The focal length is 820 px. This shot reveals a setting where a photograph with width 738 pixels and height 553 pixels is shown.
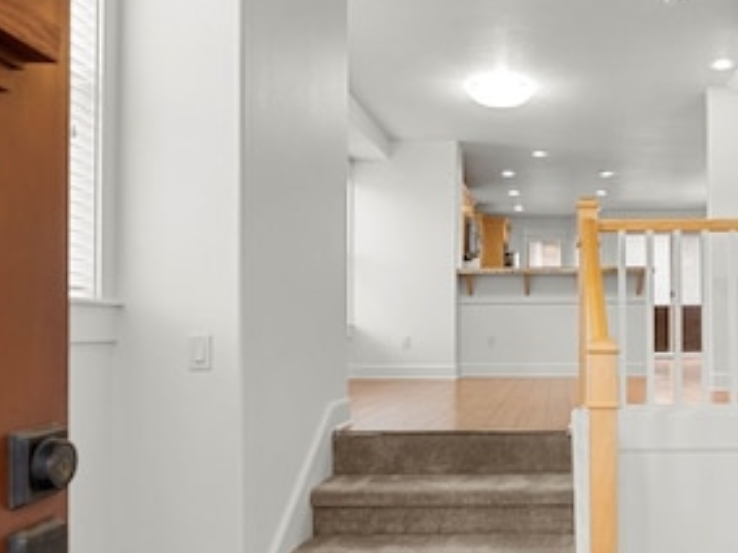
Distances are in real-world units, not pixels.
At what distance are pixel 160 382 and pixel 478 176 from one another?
7105 mm

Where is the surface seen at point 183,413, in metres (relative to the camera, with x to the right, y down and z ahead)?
(-0.55, 0.44, 2.70)

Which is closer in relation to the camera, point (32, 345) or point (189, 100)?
point (32, 345)

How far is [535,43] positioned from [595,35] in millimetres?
394

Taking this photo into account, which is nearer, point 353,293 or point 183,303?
point 183,303

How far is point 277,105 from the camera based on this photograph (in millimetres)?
3094

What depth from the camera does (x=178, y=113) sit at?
2.80 m

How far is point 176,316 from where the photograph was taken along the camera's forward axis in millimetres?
2739

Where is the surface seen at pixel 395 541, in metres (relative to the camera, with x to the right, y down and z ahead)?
(0.11, 1.00, 3.05)

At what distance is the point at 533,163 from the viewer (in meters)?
8.64

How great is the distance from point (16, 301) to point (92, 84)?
88.7 inches

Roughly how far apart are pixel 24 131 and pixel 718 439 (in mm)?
3147

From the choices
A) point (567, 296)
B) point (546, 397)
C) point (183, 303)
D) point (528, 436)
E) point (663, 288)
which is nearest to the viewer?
point (183, 303)

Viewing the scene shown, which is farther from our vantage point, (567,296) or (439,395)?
(567,296)

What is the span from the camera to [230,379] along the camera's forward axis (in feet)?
8.80

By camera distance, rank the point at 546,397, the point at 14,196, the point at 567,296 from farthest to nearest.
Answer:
the point at 567,296, the point at 546,397, the point at 14,196

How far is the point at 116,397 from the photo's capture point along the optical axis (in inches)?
108

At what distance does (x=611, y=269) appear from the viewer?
787cm

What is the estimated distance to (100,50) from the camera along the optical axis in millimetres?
2784

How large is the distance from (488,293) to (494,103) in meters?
2.73

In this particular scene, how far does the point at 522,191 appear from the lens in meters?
10.4

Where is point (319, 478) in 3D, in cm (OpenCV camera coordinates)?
(-18, 81, 332)

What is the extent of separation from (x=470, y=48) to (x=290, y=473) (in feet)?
10.6
